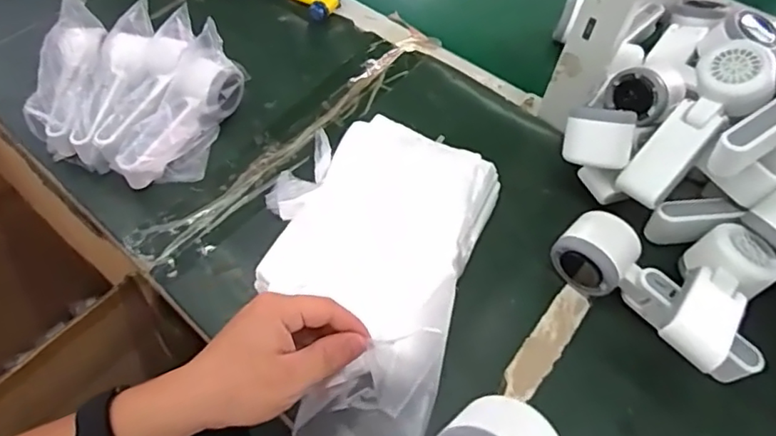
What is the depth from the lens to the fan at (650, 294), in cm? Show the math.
Edges: (561, 235), (764, 368)
Actual span across the view ≈ 20.9 cm
Span in pixels = √((764 - 561)² + (368 - 235)²) = 243 px
Focal length ≈ 570 px
Distance from the camera = focal length · actual span / span in pixels = 570 · 20.9 / 243 = 49.0 cm
